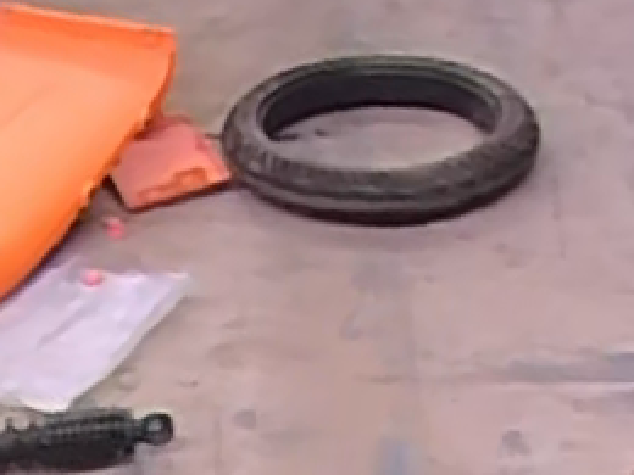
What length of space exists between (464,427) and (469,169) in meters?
0.423

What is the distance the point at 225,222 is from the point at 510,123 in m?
0.387

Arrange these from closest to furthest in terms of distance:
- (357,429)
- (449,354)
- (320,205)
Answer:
(357,429)
(449,354)
(320,205)

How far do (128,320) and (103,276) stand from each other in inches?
4.26

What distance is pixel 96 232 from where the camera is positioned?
5.106 ft

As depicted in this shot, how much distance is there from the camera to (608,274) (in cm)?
152.0

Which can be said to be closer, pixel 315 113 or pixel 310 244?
pixel 310 244

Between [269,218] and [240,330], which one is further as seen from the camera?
[269,218]

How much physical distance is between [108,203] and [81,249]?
0.089 m

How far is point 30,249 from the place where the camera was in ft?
4.848

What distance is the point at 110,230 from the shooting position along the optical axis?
1557 mm

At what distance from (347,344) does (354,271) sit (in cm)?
17.3

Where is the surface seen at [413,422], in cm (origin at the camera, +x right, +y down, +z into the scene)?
(8.5, 16.5, 128.6)

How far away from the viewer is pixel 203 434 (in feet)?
4.111

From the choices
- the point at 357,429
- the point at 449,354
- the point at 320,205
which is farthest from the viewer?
the point at 320,205

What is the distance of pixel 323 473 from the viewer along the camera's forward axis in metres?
1.211

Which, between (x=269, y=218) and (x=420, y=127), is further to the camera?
(x=420, y=127)

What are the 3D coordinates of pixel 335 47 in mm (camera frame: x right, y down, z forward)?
(29, -300, 2237)

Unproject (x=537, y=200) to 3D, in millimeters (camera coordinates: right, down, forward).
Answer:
(255, -43, 1671)

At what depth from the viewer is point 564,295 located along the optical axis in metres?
1.494

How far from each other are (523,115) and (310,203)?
32.4 cm

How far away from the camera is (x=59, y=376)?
131.3cm

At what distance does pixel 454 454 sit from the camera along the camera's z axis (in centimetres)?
125.1
